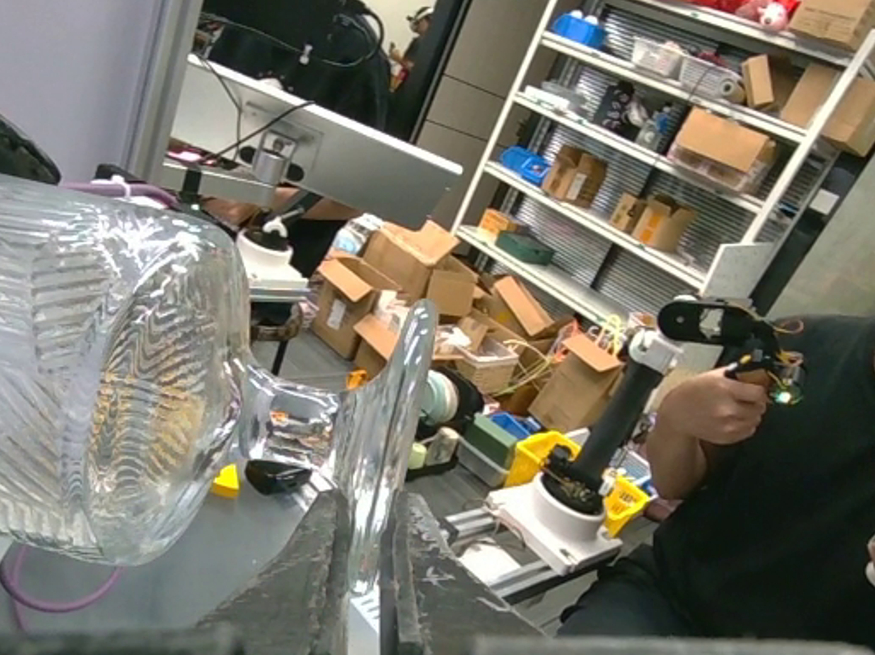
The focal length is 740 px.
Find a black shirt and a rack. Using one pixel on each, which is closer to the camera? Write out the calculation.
Black shirt: pixel (759, 543), depth ≈ 91.3 cm
Rack: pixel (608, 275), depth ≈ 398.2 cm
Comparison: 91.3 < 398.2
Answer: black shirt
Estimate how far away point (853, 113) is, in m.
3.020
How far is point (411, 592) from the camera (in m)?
0.090
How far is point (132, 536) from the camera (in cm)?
12.7
